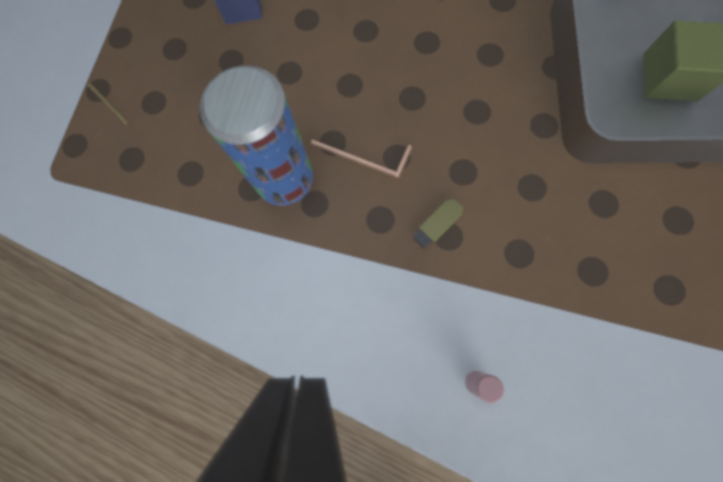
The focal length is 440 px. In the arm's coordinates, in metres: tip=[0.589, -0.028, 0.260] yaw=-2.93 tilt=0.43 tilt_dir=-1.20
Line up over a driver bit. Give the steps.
Driver bit: at (107, 103)
Going straight down, the gripper lands at: (352, 352)
Offset right in the image ≈ -0.233 m
Offset up in the image ≈ 0.233 m
Image right, in the arm's axes = (cos(yaw), sin(yaw)) = (cos(-2.93), sin(-2.93)) = (-0.978, -0.210)
Image up, in the arm's axes = (-sin(yaw), cos(yaw)) = (0.210, -0.978)
Move = offset right × image right + offset up × image up = -0.233 × (-0.978, -0.210) + 0.233 × (0.210, -0.978) = (0.277, -0.179) m
Goal = tip + move = (0.589, -0.028) + (0.277, -0.179) = (0.866, -0.207) m
Distance to move = √(0.277² + (-0.179)²) = 0.330 m
Lined up already (within 0.02 m)? 0.330 ≥ 0.02, so no
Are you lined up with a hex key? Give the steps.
Hex key: at (366, 162)
Going straight down, the gripper lands at: (352, 352)
Offset right in the image ≈ 0.014 m
Offset up in the image ≈ 0.164 m
Image right, in the arm's axes = (cos(yaw), sin(yaw)) = (cos(-2.93), sin(-2.93)) = (-0.978, -0.210)
Image up, in the arm's axes = (-sin(yaw), cos(yaw)) = (0.210, -0.978)
Move = offset right × image right + offset up × image up = 0.014 × (-0.978, -0.210) + 0.164 × (0.210, -0.978) = (0.021, -0.163) m
Goal = tip + move = (0.589, -0.028) + (0.021, -0.163) = (0.610, -0.191) m
Distance to move = √(0.021² + (-0.163)²) = 0.164 m
Lined up (within 0.02 m)? 0.164 ≥ 0.02, so no
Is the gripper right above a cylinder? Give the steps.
Cylinder: at (484, 386)
Going straight down, the gripper lands at: (352, 352)
Offset right in the image ≈ 0.092 m
Offset up in the image ≈ -0.022 m
Image right, in the arm's axes = (cos(yaw), sin(yaw)) = (cos(-2.93), sin(-2.93)) = (-0.978, -0.210)
Image up, in the arm's axes = (-sin(yaw), cos(yaw)) = (0.210, -0.978)
Move = offset right × image right + offset up × image up = 0.092 × (-0.978, -0.210) + (-0.022) × (0.210, -0.978) = (-0.095, 0.002) m
Goal = tip + move = (0.589, -0.028) + (-0.095, 0.002) = (0.494, -0.026) m
Distance to move = √((-0.095)² + 0.002²) = 0.095 m
Lined up (within 0.02 m)? 0.095 ≥ 0.02, so no
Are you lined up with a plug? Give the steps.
Plug: at (438, 222)
Going straight down, the gripper lands at: (352, 352)
Offset right in the image ≈ 0.074 m
Offset up in the image ≈ 0.106 m
Image right, in the arm's axes = (cos(yaw), sin(yaw)) = (cos(-2.93), sin(-2.93)) = (-0.978, -0.210)
Image up, in the arm's axes = (-sin(yaw), cos(yaw)) = (0.210, -0.978)
Move = offset right × image right + offset up × image up = 0.074 × (-0.978, -0.210) + 0.106 × (0.210, -0.978) = (-0.050, -0.119) m
Goal = tip + move = (0.589, -0.028) + (-0.050, -0.119) = (0.539, -0.147) m
Distance to move = √((-0.050)² + (-0.119)²) = 0.129 m
Lined up (within 0.02 m)? 0.129 ≥ 0.02, so no
